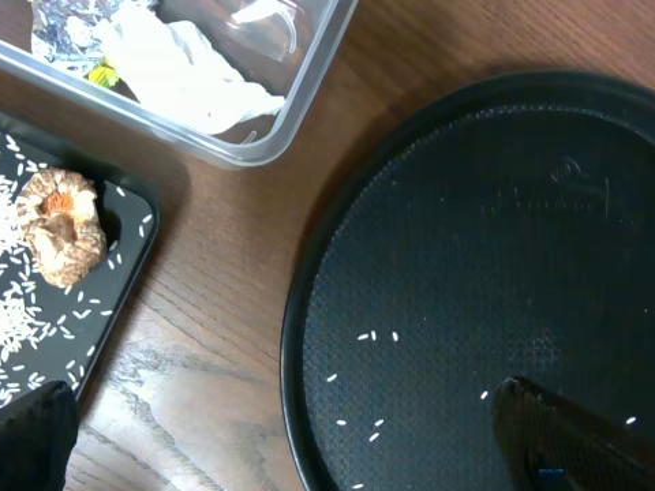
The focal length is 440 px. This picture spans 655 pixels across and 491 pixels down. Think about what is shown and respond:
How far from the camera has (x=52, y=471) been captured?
0.266ft

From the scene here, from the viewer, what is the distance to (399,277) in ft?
0.94

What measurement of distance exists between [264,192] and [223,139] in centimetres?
4.1

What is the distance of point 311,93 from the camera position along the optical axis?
0.28 metres

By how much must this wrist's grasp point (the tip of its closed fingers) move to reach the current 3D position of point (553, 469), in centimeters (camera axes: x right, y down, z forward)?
(5.1, 0.7, -1.0)

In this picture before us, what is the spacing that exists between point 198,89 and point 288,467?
234 millimetres

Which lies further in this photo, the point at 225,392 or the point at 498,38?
the point at 498,38

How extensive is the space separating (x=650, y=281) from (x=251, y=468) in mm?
298

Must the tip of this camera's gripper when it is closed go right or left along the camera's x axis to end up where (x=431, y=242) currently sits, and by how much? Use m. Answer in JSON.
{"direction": "right", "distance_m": 0.076}

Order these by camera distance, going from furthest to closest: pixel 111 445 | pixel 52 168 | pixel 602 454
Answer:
pixel 111 445, pixel 52 168, pixel 602 454

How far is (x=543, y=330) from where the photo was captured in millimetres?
308

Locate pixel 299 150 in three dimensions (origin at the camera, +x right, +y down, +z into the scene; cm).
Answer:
(-1.8, -5.9, 27.8)

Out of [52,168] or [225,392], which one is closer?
[52,168]

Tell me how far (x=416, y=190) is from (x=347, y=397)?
13.8cm

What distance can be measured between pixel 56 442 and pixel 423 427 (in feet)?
0.82

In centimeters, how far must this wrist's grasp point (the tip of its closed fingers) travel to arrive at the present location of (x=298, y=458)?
19.5

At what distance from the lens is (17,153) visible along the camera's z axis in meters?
0.24

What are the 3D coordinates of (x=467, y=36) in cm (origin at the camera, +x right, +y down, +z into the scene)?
(9.2, -13.9, 30.2)

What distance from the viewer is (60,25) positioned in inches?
9.15

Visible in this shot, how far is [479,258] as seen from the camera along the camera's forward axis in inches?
11.75

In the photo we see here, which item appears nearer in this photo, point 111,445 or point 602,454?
point 602,454

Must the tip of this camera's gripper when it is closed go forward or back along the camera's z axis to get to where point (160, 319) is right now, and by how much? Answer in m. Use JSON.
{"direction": "forward", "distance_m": 0.164}

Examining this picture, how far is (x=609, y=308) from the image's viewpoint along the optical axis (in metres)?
0.32

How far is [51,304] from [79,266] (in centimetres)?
3.6

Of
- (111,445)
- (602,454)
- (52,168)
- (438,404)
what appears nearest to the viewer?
(602,454)

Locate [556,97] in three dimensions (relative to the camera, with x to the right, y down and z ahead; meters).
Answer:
(0.151, -0.098, 0.307)

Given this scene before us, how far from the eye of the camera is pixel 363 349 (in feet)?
0.92
